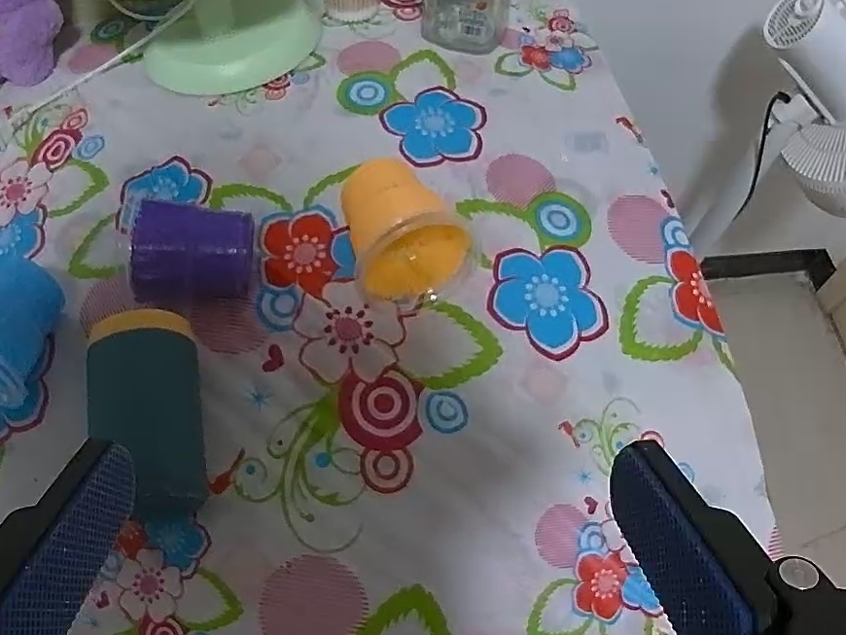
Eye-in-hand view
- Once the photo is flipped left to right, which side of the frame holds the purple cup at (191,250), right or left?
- right
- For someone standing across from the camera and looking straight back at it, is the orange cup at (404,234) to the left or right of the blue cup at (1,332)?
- left
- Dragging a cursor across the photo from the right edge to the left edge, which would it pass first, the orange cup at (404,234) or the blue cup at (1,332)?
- the orange cup
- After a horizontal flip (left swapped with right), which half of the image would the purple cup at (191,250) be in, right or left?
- right
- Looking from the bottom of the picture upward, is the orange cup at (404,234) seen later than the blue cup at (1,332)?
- yes
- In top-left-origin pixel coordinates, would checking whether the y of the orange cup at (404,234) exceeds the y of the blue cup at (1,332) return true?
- no
